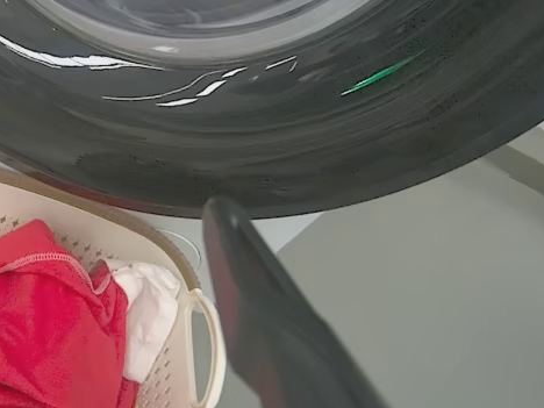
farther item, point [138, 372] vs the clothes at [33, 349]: Point [138, 372].
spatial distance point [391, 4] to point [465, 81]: 62 mm.
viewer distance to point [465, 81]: 365 mm.
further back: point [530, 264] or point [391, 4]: Point [530, 264].
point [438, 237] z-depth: 1188 mm.
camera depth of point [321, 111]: 398 mm.
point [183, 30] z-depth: 391 mm.
